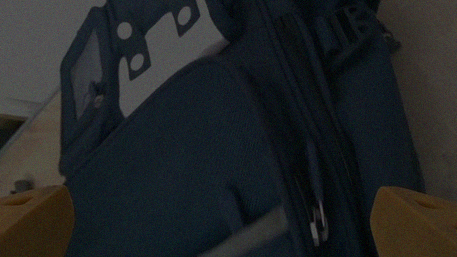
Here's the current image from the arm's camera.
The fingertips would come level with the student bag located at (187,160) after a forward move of 9.2cm.
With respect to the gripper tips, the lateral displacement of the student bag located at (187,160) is 2.1cm to the left.
